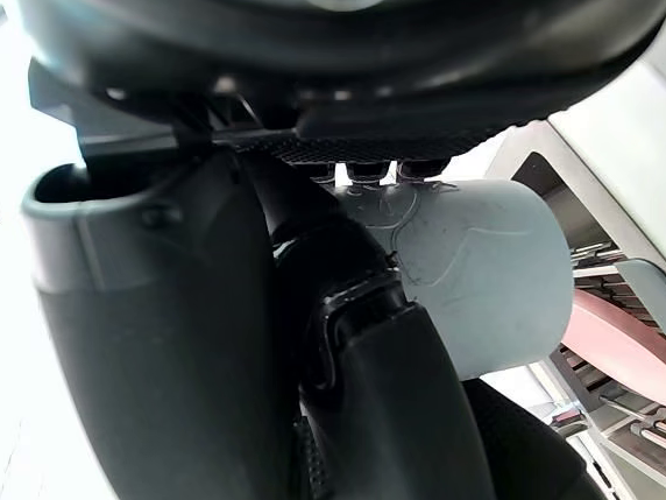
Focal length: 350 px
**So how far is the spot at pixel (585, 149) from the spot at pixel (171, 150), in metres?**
0.228 metres

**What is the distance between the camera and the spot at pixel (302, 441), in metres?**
0.071 metres

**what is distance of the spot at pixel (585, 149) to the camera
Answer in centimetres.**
20.1 centimetres

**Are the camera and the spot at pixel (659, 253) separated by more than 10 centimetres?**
yes

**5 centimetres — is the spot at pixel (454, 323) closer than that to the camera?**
no

